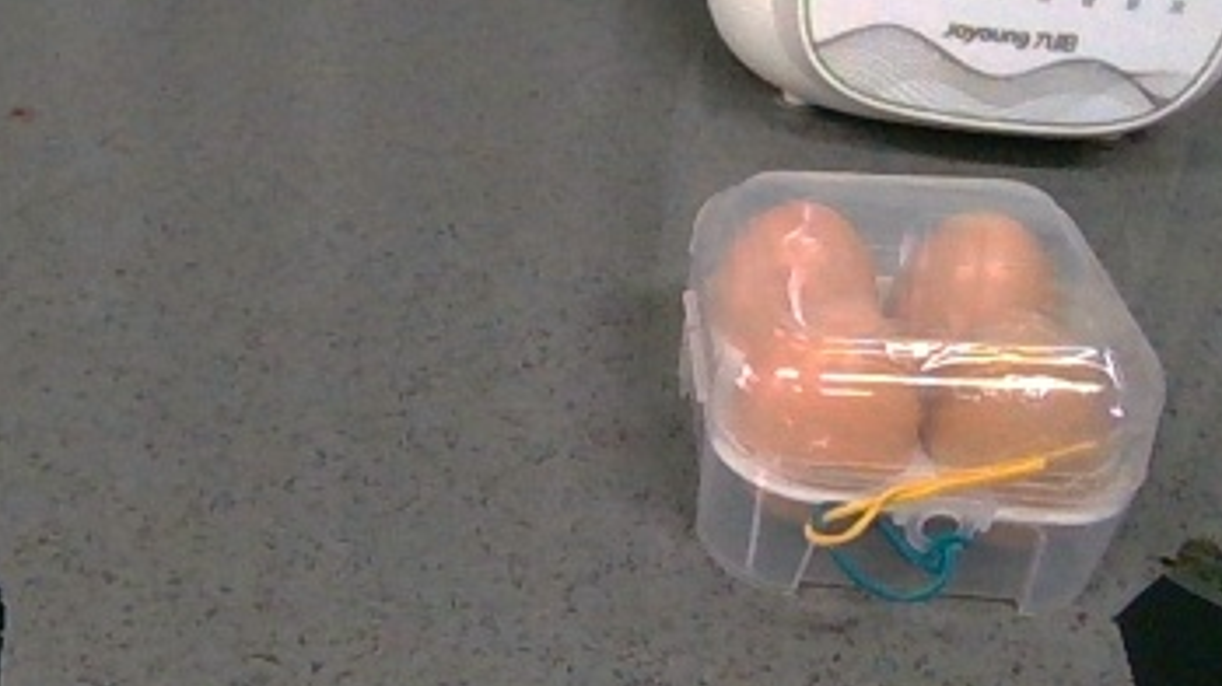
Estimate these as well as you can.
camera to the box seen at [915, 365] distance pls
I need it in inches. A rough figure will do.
It's about 12 inches away.
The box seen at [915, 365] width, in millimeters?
Just about 103 millimeters.
